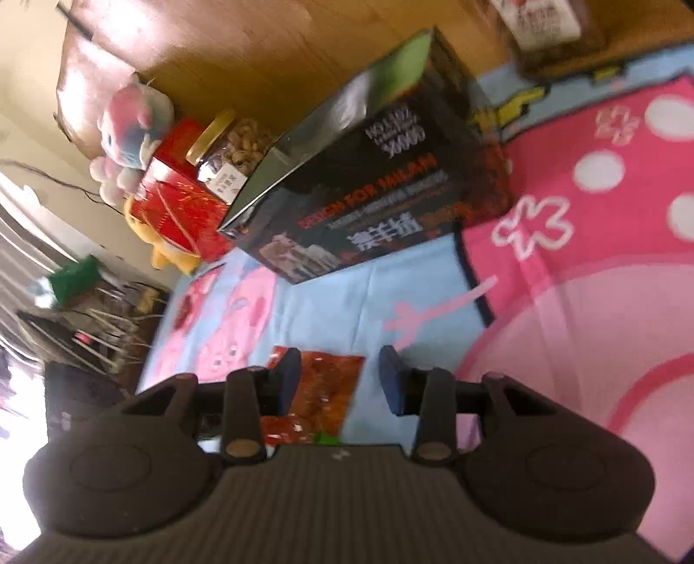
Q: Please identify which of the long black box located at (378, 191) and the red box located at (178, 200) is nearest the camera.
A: The long black box
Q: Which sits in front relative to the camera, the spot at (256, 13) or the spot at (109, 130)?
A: The spot at (256, 13)
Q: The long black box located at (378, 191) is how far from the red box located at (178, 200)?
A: 15.3 inches
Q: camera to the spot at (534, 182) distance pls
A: 5.8 inches
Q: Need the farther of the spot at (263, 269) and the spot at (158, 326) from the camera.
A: The spot at (158, 326)
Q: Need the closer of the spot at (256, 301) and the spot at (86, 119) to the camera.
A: The spot at (256, 301)
